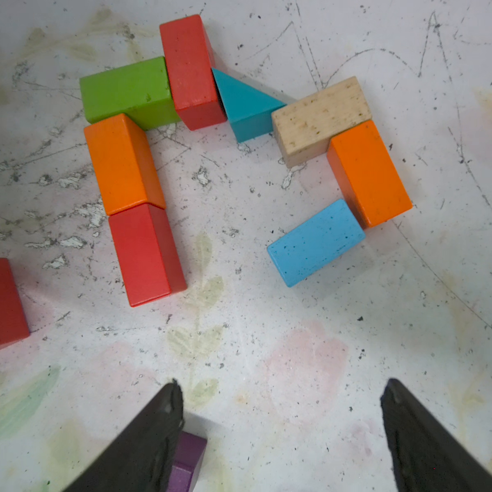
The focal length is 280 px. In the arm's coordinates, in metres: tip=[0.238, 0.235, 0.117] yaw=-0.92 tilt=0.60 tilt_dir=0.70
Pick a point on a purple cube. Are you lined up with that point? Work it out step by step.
Purple cube: pixel (190, 449)
Spot straight below the gripper: (284, 339)
Offset right in the image ≈ -0.060 m
Offset up in the image ≈ -0.065 m
Image right, in the arm's axes = (cos(yaw), sin(yaw)) = (cos(-0.92), sin(-0.92)) = (0.606, -0.796)
Image up, in the arm's axes = (-sin(yaw), cos(yaw)) = (0.796, 0.606)
Move = offset right * image right + offset up * image up = -0.060 * (0.606, -0.796) + (-0.065) * (0.796, 0.606) = (-0.088, 0.008) m
New position = tip + move = (0.238, 0.235) + (-0.088, 0.008) = (0.150, 0.243) m
Distance to move = sqrt((-0.088)^2 + 0.008^2) = 0.088 m
Lined up (within 0.02 m)? 0.088 >= 0.02, so no
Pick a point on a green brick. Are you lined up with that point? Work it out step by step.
Green brick: pixel (130, 89)
Spot straight below the gripper: (284, 339)
Offset right in the image ≈ -0.103 m
Offset up in the image ≈ 0.157 m
Image right, in the arm's axes = (cos(yaw), sin(yaw)) = (cos(-0.92), sin(-0.92)) = (0.606, -0.796)
Image up, in the arm's axes = (-sin(yaw), cos(yaw)) = (0.796, 0.606)
Move = offset right * image right + offset up * image up = -0.103 * (0.606, -0.796) + 0.157 * (0.796, 0.606) = (0.063, 0.177) m
New position = tip + move = (0.238, 0.235) + (0.063, 0.177) = (0.301, 0.412) m
Distance to move = sqrt(0.063^2 + 0.177^2) = 0.188 m
Lined up (within 0.02 m)? 0.188 >= 0.02, so no
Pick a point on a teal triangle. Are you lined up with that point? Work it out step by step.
Teal triangle: pixel (247, 103)
Spot straight below the gripper: (284, 339)
Offset right in the image ≈ -0.023 m
Offset up in the image ≈ 0.146 m
Image right, in the arm's axes = (cos(yaw), sin(yaw)) = (cos(-0.92), sin(-0.92)) = (0.606, -0.796)
Image up, in the arm's axes = (-sin(yaw), cos(yaw)) = (0.796, 0.606)
Move = offset right * image right + offset up * image up = -0.023 * (0.606, -0.796) + 0.146 * (0.796, 0.606) = (0.102, 0.107) m
New position = tip + move = (0.238, 0.235) + (0.102, 0.107) = (0.340, 0.342) m
Distance to move = sqrt(0.102^2 + 0.107^2) = 0.148 m
Lined up (within 0.02 m)? 0.148 >= 0.02, so no
